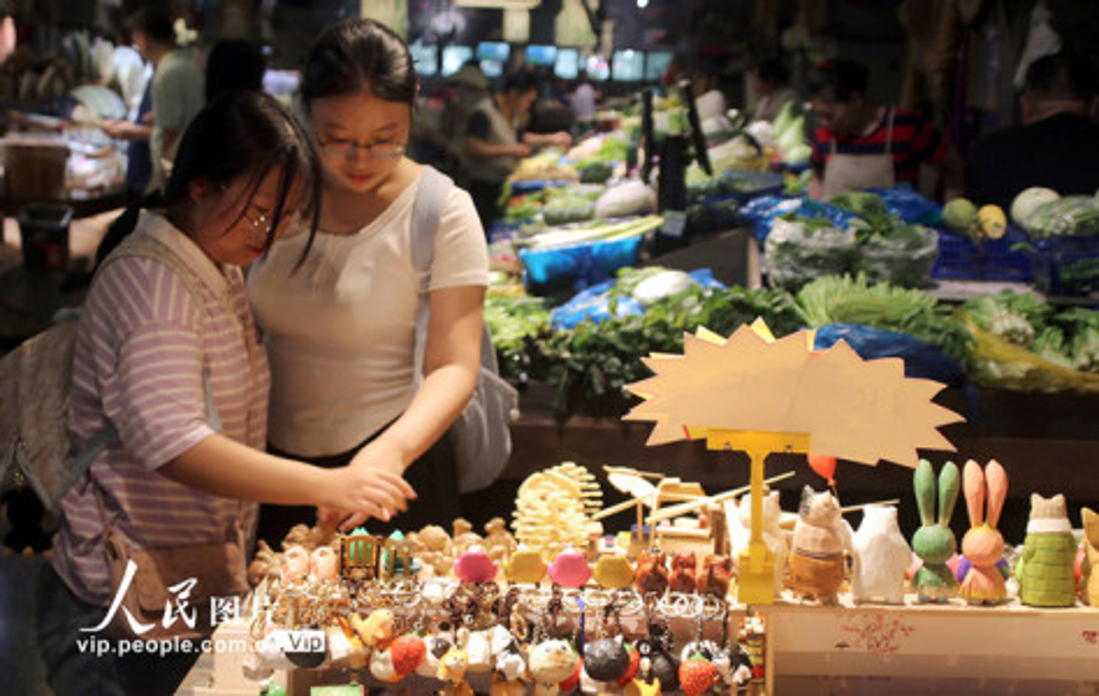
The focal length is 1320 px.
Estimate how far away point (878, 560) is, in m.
1.82
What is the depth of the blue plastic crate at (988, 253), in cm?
446.5
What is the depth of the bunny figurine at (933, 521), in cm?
186.9
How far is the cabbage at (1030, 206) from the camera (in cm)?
451.6
